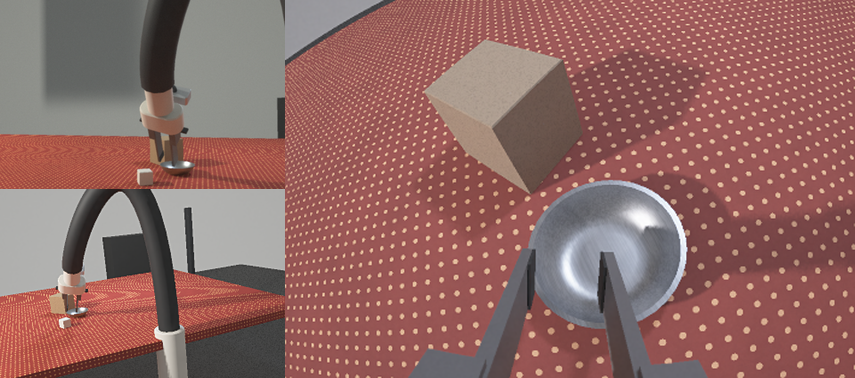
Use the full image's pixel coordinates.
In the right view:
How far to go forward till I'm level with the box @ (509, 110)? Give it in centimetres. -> About 2.6 cm along the axis.
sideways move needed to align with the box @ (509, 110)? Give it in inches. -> Looks like 1.2 in to the left.
